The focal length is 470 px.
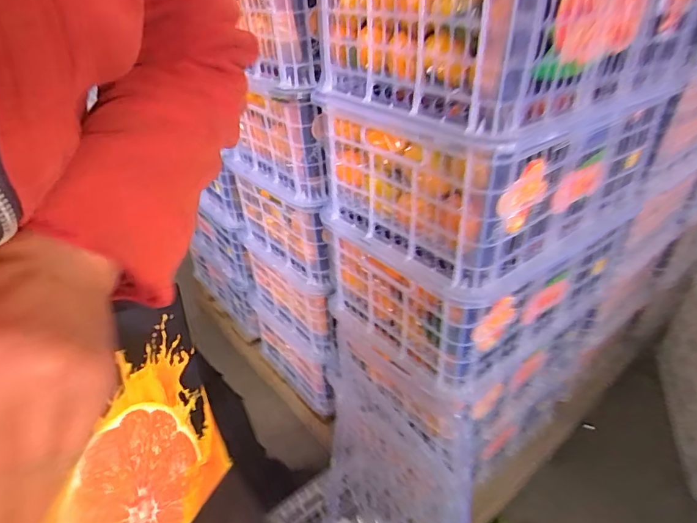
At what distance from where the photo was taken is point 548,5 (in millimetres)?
394

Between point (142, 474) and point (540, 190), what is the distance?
460mm

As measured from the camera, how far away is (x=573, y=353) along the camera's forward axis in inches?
38.43

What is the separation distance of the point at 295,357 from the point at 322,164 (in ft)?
1.610

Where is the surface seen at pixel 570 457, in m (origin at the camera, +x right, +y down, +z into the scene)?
(0.501, 0.442, 1.062)

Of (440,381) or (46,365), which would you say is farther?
(440,381)

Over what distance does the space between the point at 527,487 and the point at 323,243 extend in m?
0.702

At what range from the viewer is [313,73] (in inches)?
25.21

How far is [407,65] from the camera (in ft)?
1.602

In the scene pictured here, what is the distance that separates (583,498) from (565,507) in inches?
2.10

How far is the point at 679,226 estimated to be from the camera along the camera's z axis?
1.045 meters

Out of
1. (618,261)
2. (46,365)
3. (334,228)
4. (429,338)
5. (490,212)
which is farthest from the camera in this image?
(618,261)

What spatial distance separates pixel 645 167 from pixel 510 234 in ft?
1.317

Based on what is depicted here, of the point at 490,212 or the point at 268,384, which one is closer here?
the point at 490,212

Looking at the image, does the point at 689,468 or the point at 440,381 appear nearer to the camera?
the point at 440,381

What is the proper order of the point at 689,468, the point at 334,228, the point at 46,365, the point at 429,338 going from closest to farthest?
the point at 46,365
the point at 429,338
the point at 334,228
the point at 689,468

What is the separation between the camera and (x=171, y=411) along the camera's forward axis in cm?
30.8

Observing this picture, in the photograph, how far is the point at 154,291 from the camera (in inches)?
10.30

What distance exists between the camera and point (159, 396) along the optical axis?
0.298m

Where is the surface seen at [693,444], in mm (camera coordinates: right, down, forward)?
(750, 397, 1018)

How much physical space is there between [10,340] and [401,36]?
44.4 centimetres

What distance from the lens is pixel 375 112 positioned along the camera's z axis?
54.8 cm

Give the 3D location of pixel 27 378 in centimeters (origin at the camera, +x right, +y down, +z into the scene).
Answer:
(-11.3, 4.1, 16.8)
